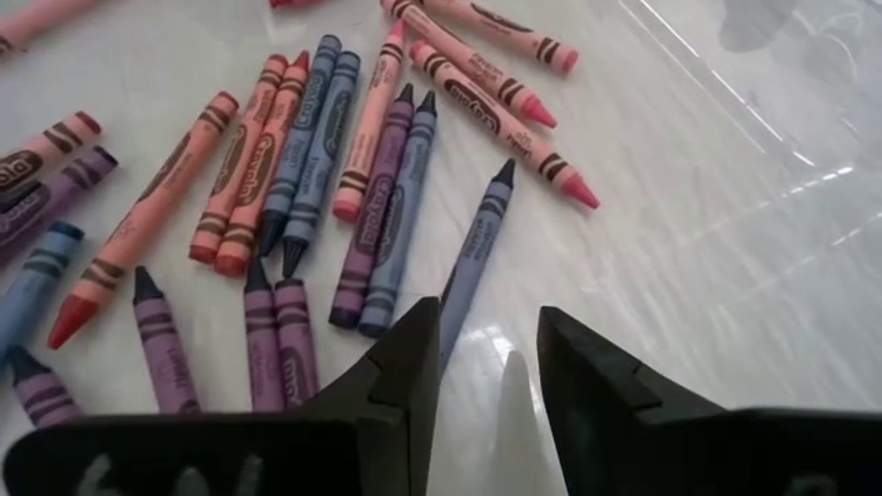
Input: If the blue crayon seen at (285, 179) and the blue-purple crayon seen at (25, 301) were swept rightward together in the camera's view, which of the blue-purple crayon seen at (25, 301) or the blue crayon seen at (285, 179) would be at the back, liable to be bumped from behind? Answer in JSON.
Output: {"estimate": "the blue-purple crayon"}
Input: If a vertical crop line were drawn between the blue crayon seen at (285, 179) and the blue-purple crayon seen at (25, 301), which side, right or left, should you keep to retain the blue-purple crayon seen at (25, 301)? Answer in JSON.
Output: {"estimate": "left"}
